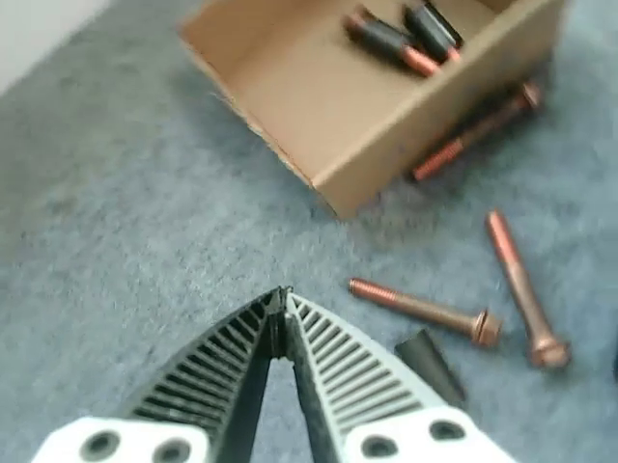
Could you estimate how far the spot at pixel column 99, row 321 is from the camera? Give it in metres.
It's 0.284 metres away.
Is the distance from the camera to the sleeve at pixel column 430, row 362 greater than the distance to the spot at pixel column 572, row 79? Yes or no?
no
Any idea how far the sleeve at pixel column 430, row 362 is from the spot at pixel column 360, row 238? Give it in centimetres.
Around 7.4 centimetres.
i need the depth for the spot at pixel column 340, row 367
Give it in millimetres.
96 millimetres.
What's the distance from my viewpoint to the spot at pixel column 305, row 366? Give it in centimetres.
Close to 10.3 centimetres.
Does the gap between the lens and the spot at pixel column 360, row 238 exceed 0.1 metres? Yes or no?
yes
